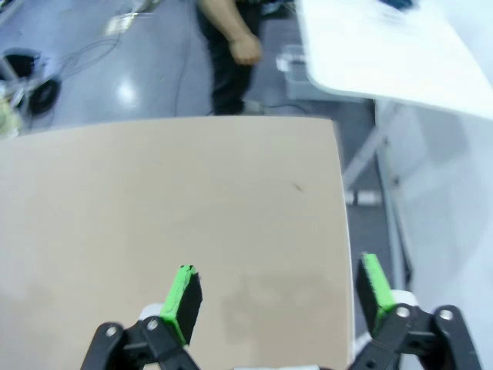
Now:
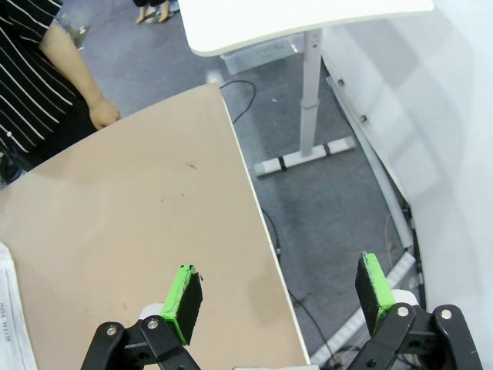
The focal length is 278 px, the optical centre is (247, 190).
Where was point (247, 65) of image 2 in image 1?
[306, 96]
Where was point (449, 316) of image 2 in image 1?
on the gripper
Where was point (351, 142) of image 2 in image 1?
[378, 198]
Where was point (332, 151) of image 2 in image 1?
[359, 200]
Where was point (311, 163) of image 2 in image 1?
hidden
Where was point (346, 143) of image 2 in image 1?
[373, 197]
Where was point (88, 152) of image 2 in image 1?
[184, 135]
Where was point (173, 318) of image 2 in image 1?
on the gripper
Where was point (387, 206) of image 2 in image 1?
[391, 265]
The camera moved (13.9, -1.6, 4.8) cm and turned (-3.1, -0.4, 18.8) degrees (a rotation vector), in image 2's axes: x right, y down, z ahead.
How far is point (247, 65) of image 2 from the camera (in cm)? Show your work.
Same point in image 1: (306, 96)
Lens distortion: too large to triangulate
Depth by eye ≈ 148.0 cm
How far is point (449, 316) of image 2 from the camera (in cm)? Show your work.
Same point in image 1: it moves with the camera, so can't triangulate
Depth by eye ≈ 7.4 cm
